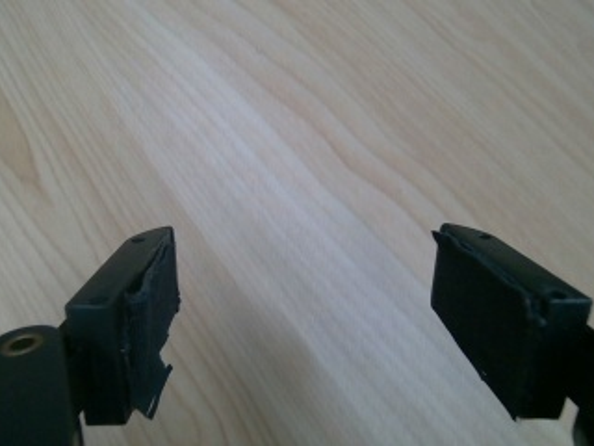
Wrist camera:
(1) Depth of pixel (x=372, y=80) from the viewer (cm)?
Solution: From where the picture was taken, pixel (x=372, y=80) is about 20.0 cm away.
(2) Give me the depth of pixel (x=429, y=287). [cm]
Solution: The z-distance from the camera to pixel (x=429, y=287) is 16.4 cm.
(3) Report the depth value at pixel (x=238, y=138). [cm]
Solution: Measured from the camera, pixel (x=238, y=138) is 16.8 cm away.
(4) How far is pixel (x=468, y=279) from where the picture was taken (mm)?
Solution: Pixel (x=468, y=279) is at a depth of 85 mm.
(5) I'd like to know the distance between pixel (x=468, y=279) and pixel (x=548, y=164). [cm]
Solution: The distance separating pixel (x=468, y=279) and pixel (x=548, y=164) is roughly 15.8 cm.
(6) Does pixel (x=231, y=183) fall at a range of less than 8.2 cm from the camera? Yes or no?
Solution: No
